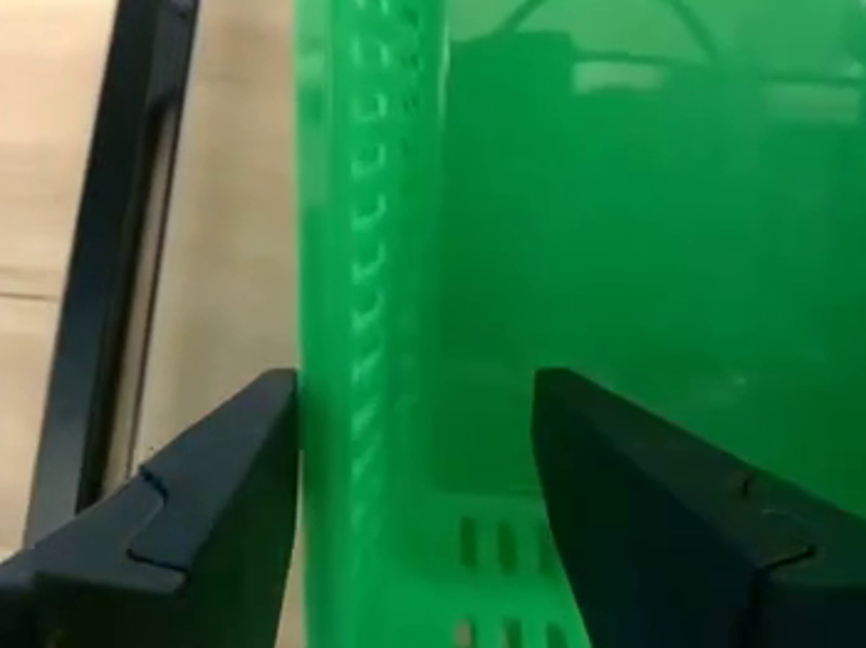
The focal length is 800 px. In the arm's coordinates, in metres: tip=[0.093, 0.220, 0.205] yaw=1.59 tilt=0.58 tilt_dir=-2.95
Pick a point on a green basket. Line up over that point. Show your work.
Green basket: pixel (723, 53)
Where the gripper would land: (440, 422)
Offset right in the picture: about 0.059 m
Offset up in the picture: about 0.072 m
Picture right, in the arm's axes = (cos(yaw), sin(yaw)) = (cos(1.59), sin(1.59)) = (-0.019, 1.000)
Picture up, in the arm's axes = (-sin(yaw), cos(yaw)) = (-1.000, -0.019)
Move = offset right * picture right + offset up * picture up = 0.059 * (-0.019, 1.000) + 0.072 * (-1.000, -0.019) = (-0.073, 0.058) m
New position = tip + move = (0.093, 0.220) + (-0.073, 0.058) = (0.020, 0.278) m
Distance to move = sqrt((-0.073)^2 + 0.058^2) = 0.093 m
Already lined up (within 0.02 m)? 0.093 >= 0.02, so no
